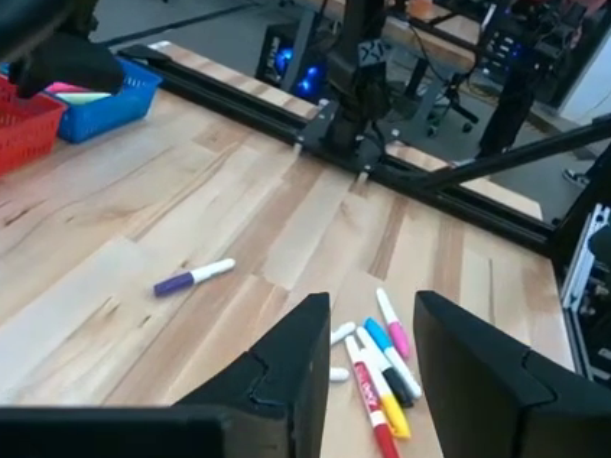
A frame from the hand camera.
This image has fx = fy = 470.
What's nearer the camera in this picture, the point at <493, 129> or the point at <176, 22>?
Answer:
The point at <493, 129>.
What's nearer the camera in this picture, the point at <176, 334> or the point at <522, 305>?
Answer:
The point at <176, 334>.
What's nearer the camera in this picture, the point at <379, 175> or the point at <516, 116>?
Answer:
The point at <379, 175>.
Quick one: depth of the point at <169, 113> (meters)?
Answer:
0.691 meters.
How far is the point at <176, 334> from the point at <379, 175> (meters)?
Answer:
0.414 meters.
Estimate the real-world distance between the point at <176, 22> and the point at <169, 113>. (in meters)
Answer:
3.220 meters.
